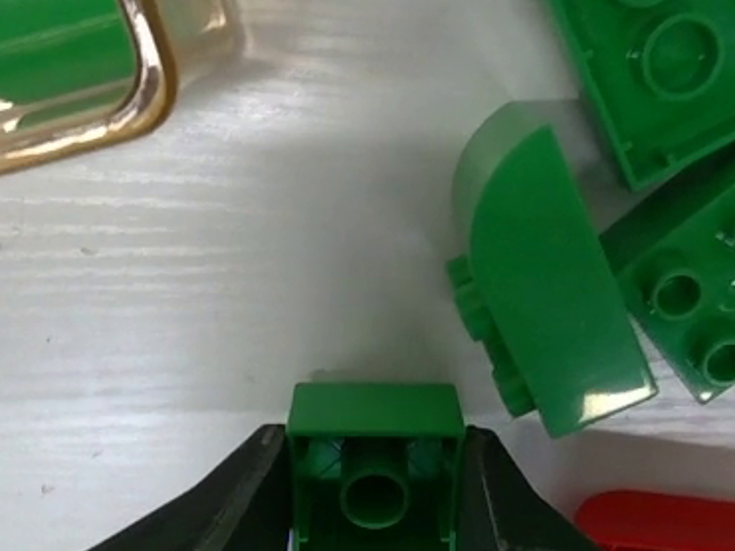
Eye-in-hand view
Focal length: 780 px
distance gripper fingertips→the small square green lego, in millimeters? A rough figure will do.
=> 11 mm
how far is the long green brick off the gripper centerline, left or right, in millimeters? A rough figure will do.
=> 46 mm right
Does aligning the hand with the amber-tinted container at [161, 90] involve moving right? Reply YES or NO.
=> NO
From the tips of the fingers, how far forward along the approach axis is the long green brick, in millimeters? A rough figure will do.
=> 38 mm
